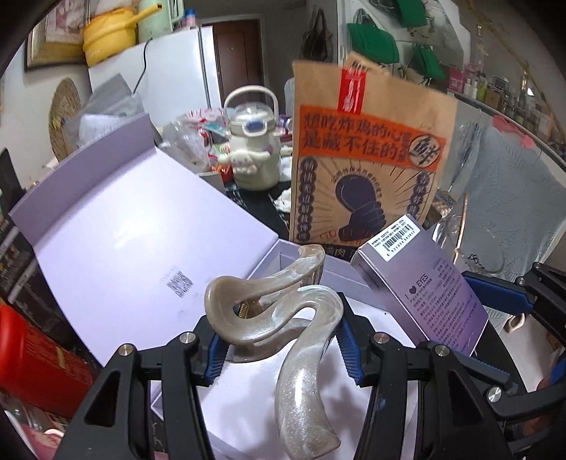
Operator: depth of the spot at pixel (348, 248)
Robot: 24.3 centimeters, roughly.
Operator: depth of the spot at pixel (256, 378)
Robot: 18.6 centimeters, roughly.
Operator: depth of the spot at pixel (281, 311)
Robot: 9.3 centimeters, roughly.
